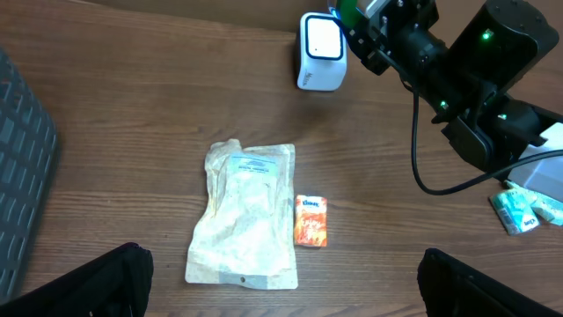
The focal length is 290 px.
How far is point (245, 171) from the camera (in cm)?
43.2
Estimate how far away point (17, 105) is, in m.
0.307
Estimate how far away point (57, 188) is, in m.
0.411
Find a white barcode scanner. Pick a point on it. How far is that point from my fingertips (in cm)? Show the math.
Where the fingertips would meet: at (279, 260), depth ~ 9.5 cm
White barcode scanner: at (321, 47), depth ~ 52.4 cm
Forward = object depth - fingertip depth = 52.4 - 9.5 = 42.9 cm
Right of the fingertips ~ 7.2 cm
Down from the fingertips ~ -23.8 cm
Distance = sqrt(forward**2 + right**2 + down**2) = sqrt(42.9**2 + 7.2**2 + (-23.8)**2) = 49.6 cm
